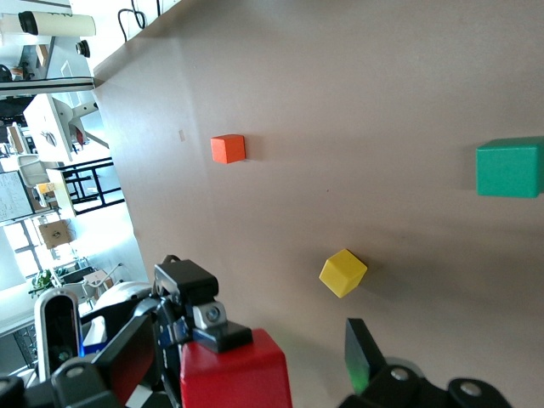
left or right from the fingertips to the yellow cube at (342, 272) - Right
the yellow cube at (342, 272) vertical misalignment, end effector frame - 85 mm down
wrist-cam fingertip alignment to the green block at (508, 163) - 230 mm to the right, then 82 mm up
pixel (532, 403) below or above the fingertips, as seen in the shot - Below
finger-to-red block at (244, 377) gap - 44 mm
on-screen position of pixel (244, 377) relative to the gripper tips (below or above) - Below
